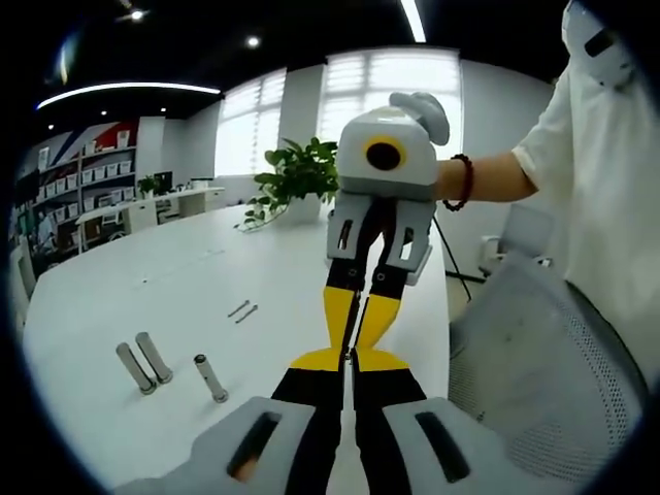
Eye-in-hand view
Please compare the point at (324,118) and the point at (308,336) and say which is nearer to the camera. the point at (308,336)
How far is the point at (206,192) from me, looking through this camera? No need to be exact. 2.8 metres
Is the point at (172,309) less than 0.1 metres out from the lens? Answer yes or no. no
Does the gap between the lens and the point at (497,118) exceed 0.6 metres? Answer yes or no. yes
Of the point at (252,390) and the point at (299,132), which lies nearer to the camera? the point at (252,390)
